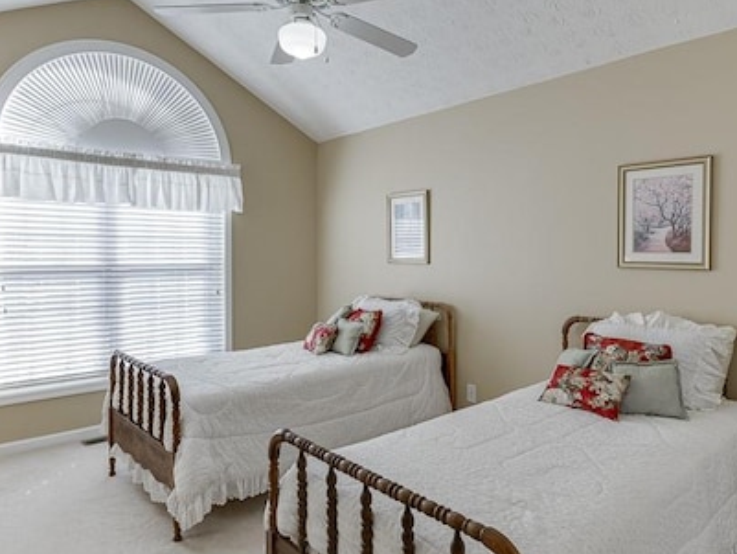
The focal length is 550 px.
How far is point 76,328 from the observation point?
4577mm

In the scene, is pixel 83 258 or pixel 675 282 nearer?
pixel 675 282

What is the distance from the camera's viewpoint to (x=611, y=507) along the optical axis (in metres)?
1.74

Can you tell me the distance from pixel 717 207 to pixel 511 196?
134 centimetres

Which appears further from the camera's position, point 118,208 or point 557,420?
point 118,208

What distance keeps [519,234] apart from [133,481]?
3062mm

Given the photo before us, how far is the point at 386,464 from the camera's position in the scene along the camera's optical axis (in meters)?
2.10

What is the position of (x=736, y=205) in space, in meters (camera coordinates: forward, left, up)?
(2.80, -1.95, 0.38)

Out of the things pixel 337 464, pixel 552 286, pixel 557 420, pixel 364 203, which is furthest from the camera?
pixel 364 203

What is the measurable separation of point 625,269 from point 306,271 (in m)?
3.32

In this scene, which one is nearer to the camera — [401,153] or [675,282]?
[675,282]

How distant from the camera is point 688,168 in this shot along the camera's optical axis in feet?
9.70

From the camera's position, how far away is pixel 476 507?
1748 millimetres

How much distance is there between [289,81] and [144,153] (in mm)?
1386

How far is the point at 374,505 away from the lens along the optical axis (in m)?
1.81

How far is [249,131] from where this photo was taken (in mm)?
5272

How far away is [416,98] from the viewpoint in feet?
14.3

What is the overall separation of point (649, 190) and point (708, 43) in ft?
2.74

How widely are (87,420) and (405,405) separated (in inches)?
103

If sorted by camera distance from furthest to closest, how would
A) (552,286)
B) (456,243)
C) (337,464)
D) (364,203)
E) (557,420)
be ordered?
(364,203)
(456,243)
(552,286)
(557,420)
(337,464)

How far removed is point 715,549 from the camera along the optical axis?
2.09 m

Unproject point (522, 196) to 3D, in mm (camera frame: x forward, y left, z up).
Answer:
(3811, -1098, 577)

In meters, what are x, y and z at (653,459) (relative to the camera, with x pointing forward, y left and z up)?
(2.08, -1.10, -0.70)
